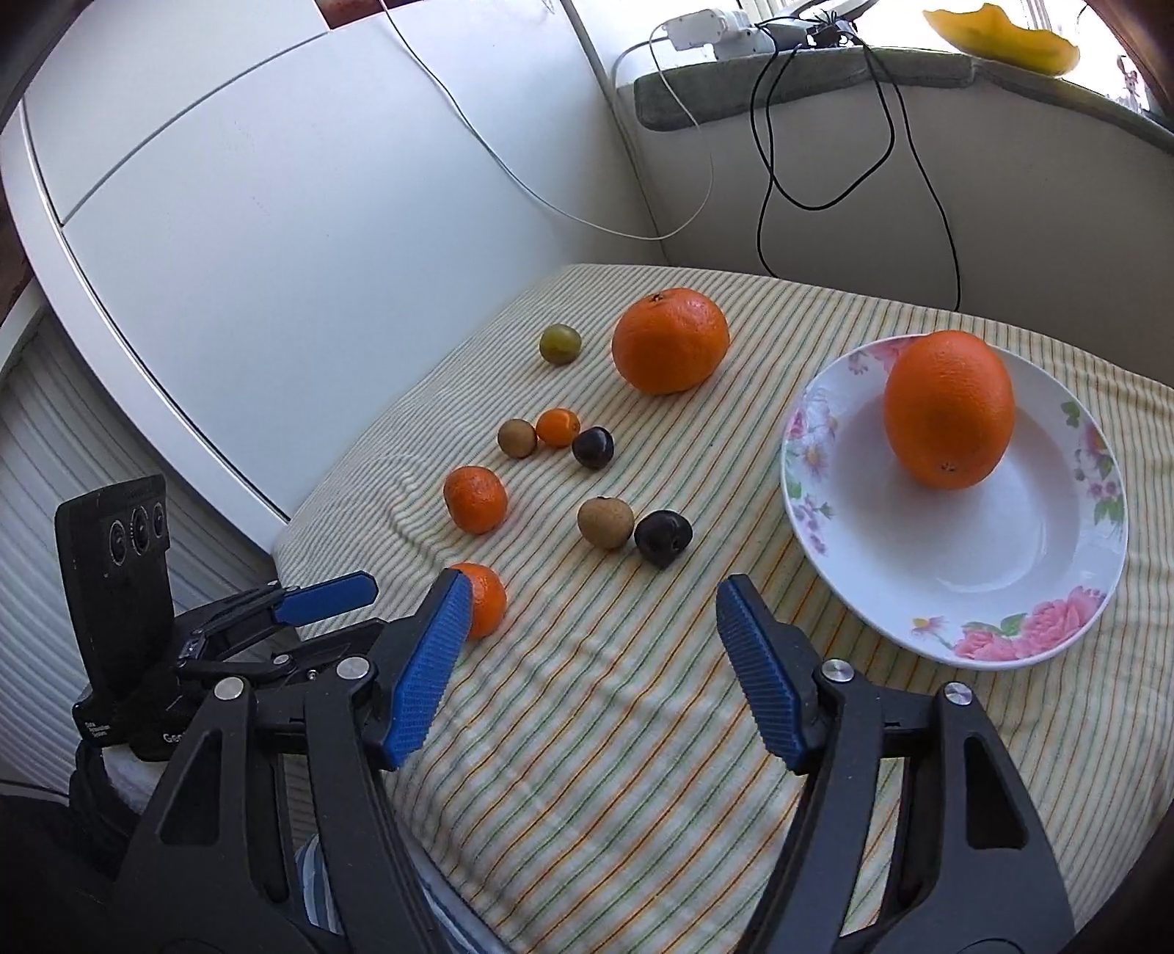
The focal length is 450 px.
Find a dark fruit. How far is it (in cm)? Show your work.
Location: (662, 534)
Opposite edges: (642, 555), (682, 516)
Size in the image = sqrt((682 - 642)^2 + (555 - 516)^2) = 56 px
True size: about 2.4 cm
Depth = focal length * true size / size in the image = 450 * 2.4 / 56 = 19.3 cm
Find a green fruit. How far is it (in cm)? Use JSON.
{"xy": [560, 343], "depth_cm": 34.0}
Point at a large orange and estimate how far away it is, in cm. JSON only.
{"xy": [947, 392], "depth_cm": 13.1}
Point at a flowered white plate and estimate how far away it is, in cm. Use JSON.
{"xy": [882, 548], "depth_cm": 15.5}
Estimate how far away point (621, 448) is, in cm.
26.6
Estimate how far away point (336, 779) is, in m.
0.045
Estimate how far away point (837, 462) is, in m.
0.180
